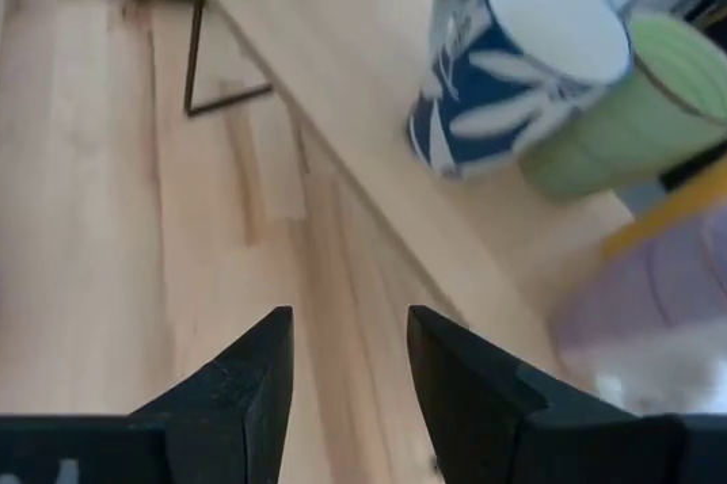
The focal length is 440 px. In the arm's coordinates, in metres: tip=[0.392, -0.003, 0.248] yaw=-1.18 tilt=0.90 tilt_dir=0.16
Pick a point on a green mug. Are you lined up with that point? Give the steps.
Green mug: at (677, 107)
Where the gripper would land if it went straight down: (235, 433)
Gap right in the image ≈ 0.190 m
Gap up in the image ≈ 0.139 m
Image right, in the arm's axes = (cos(yaw), sin(yaw)) = (cos(-1.18), sin(-1.18)) = (0.381, -0.925)
Image up, in the arm's axes = (-sin(yaw), cos(yaw)) = (0.925, 0.381)
Move = gap right × image right + gap up × image up = 0.190 × (0.381, -0.925) + 0.139 × (0.925, 0.381) = (0.201, -0.123) m
Goal = tip + move = (0.392, -0.003) + (0.201, -0.123) = (0.593, -0.126) m
Length of the move = √(0.201² + (-0.123)²) = 0.236 m
Lined up (within 0.02 m)? 0.236 ≥ 0.02, so no
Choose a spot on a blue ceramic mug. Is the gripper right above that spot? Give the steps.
Blue ceramic mug: at (536, 54)
Where the gripper would land if it went straight down: (235, 433)
Gap right in the image ≈ 0.095 m
Gap up in the image ≈ 0.138 m
Image right, in the arm's axes = (cos(yaw), sin(yaw)) = (cos(-1.18), sin(-1.18)) = (0.381, -0.925)
Image up, in the arm's axes = (-sin(yaw), cos(yaw)) = (0.925, 0.381)
Move = gap right × image right + gap up × image up = 0.095 × (0.381, -0.925) + 0.138 × (0.925, 0.381) = (0.164, -0.035) m
Goal = tip + move = (0.392, -0.003) + (0.164, -0.035) = (0.556, -0.038) m
Length of the move = √(0.164² + (-0.035)²) = 0.168 m
Lined up (within 0.02 m)? 0.168 ≥ 0.02, so no
